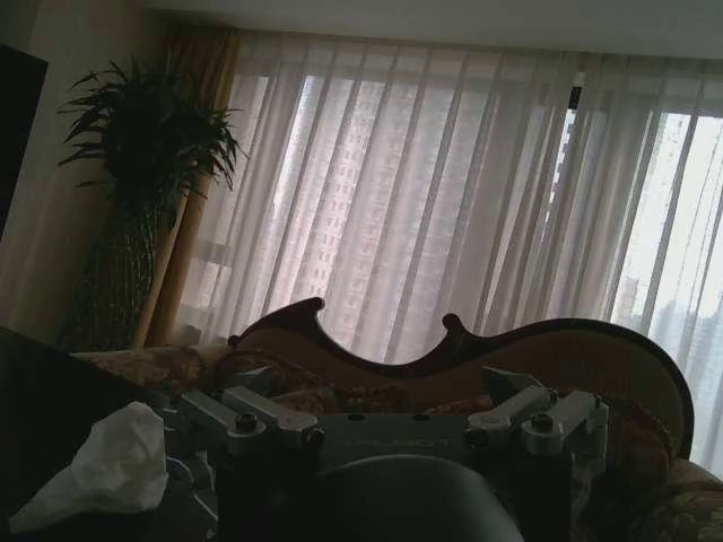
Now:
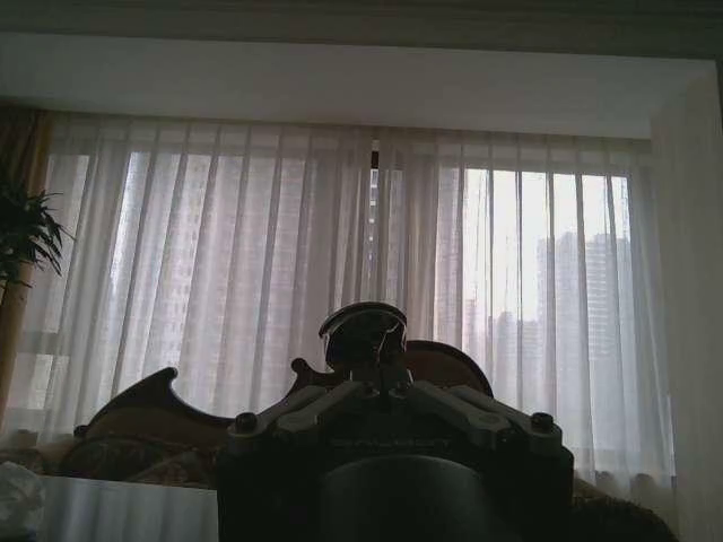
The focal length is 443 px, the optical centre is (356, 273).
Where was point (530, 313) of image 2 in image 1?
out of view
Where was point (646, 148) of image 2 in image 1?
out of view
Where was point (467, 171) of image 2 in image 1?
[701, 118]
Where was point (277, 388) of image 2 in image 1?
[419, 338]
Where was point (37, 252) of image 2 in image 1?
[215, 166]
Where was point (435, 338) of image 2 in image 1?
[612, 319]
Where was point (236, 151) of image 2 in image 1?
[412, 79]
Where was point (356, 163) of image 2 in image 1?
[550, 100]
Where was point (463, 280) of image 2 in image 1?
[665, 258]
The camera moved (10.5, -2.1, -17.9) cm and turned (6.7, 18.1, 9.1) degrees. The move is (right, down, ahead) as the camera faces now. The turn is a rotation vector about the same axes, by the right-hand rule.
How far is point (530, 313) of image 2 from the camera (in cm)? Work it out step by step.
In image 1: out of view, so can't triangulate
Estimated depth ≈ 244.8 cm
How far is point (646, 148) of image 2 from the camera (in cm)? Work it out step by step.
In image 1: out of view, so can't triangulate
Estimated depth ≈ 262.1 cm
